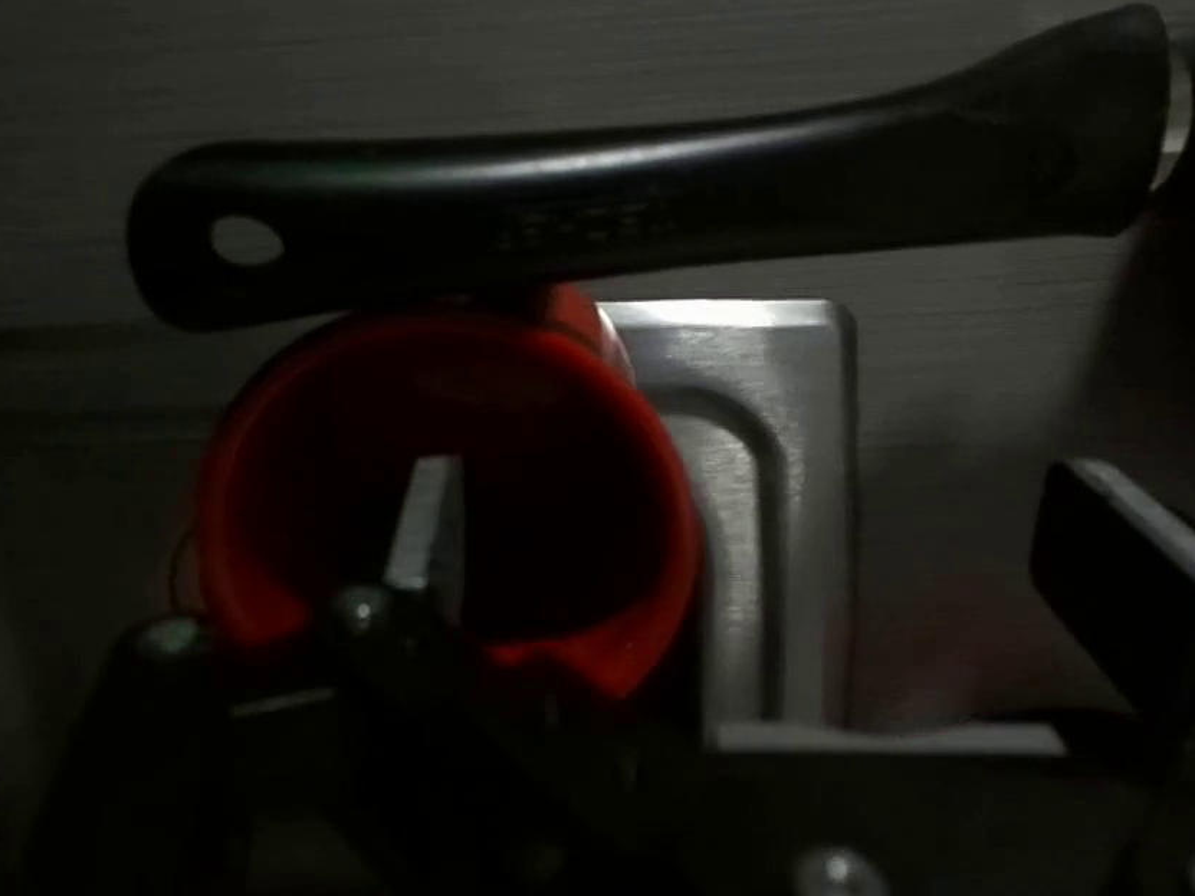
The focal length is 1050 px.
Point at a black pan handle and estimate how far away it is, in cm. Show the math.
Pixel: (633, 200)
Edges: (131, 270), (1187, 110)
Apparent size = sqrt((1187 - 131)**2 + (270 - 110)**2) = 1068 px
True size ~ 18.4 cm
Distance from the camera = focal length * true size / apparent size = 1050 * 18.4 / 1068 = 18.1 cm
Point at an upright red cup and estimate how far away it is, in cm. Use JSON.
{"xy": [524, 478], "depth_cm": 21.5}
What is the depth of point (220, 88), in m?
0.243
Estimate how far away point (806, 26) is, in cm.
23.5
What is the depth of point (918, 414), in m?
0.273
